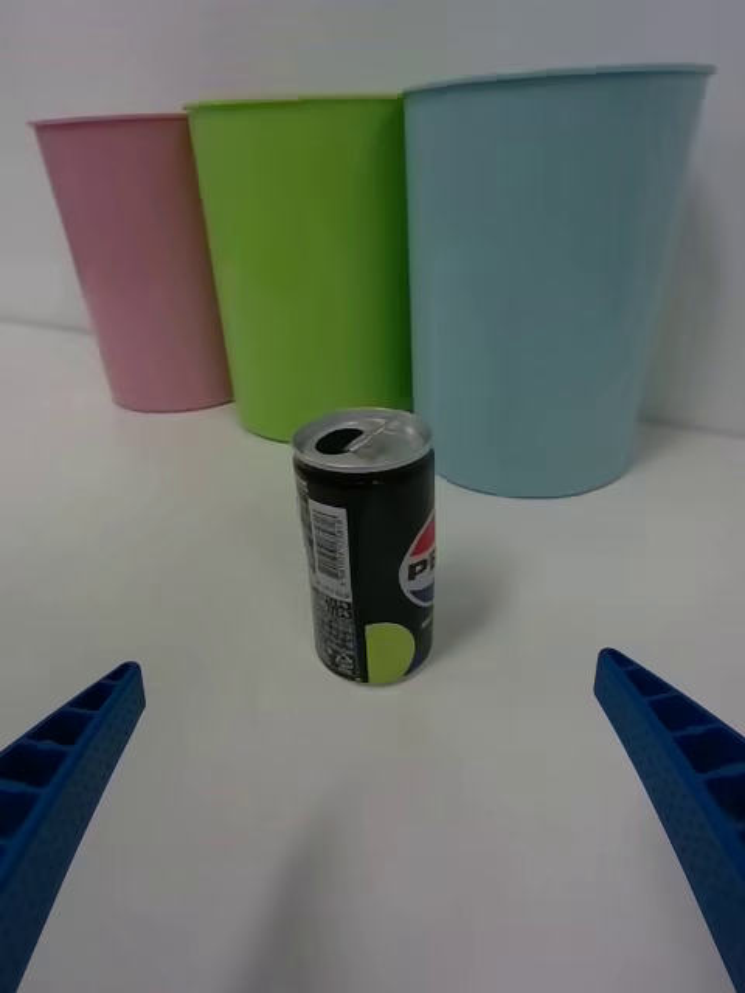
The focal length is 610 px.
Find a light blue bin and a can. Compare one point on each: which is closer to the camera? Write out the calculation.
Light blue bin: pixel (539, 245), depth ~ 30.3 cm
Can: pixel (365, 498), depth ~ 20.9 cm
Depths: 20.9 < 30.3
Closer: can
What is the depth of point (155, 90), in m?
0.55
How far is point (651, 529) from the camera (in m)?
0.34
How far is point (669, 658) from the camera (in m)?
0.26
